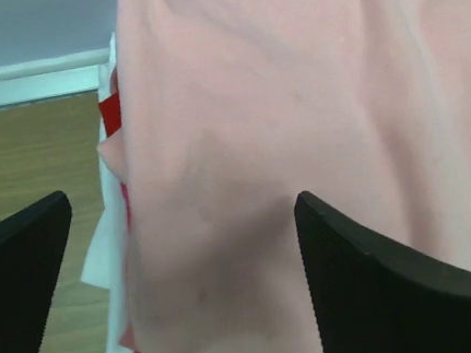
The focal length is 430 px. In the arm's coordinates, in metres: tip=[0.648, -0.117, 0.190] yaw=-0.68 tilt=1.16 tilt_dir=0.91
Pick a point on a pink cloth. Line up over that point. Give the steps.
Pink cloth: at (381, 87)
Where the gripper would land: (184, 209)
Error right in the picture ≈ 0.085 m
Error up in the picture ≈ 0.052 m
Picture right, in the arm's axes = (cos(yaw), sin(yaw)) = (cos(-0.68), sin(-0.68)) = (0.778, -0.629)
Picture up, in the arm's axes = (-sin(yaw), cos(yaw)) = (0.629, 0.778)
Move = error right × picture right + error up × picture up = 0.085 × (0.778, -0.629) + 0.052 × (0.629, 0.778) = (0.099, -0.013) m
New position = tip + move = (0.648, -0.117) + (0.099, -0.013) = (0.747, -0.130) m
Distance to move = √(0.099² + (-0.013)²) = 0.100 m
Lined up to begin with (within 0.02 m)? 0.100 ≥ 0.02, so no
